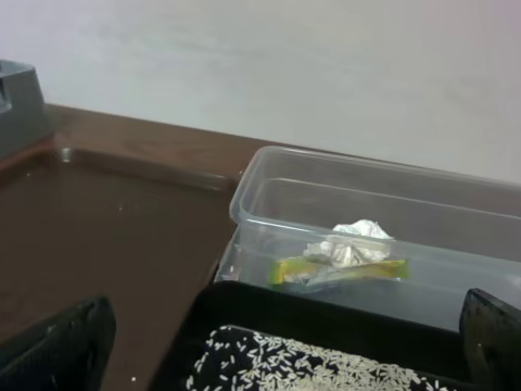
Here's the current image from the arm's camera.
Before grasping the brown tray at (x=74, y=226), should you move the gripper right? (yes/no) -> No.
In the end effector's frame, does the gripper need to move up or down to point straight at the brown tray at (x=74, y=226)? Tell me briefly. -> It's down in the gripper's frame.
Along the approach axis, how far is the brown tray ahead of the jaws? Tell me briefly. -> About 24.7 cm.
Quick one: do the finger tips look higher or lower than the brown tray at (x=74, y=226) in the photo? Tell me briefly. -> The finger tips are lower in the photo.
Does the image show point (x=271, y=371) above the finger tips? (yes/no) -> No.
